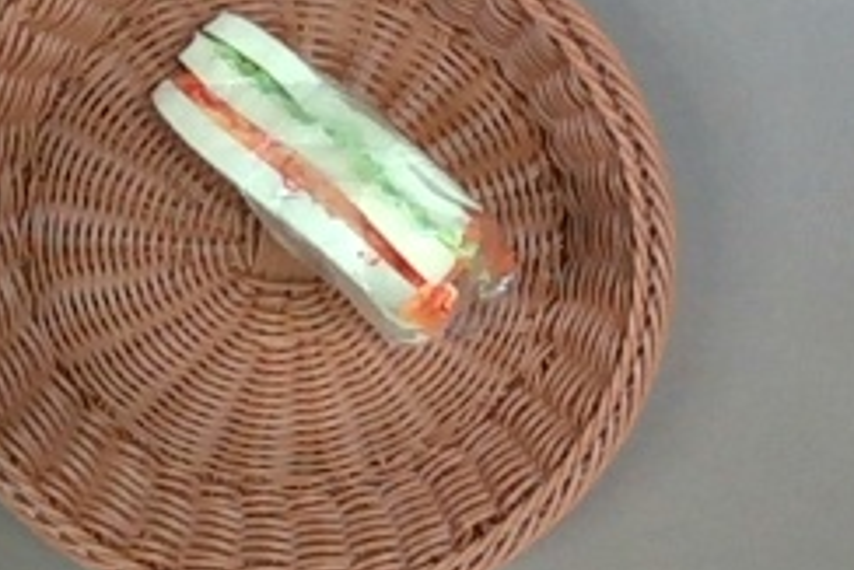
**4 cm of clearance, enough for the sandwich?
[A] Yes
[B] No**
[B]

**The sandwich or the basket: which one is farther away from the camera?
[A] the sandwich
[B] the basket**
[B]

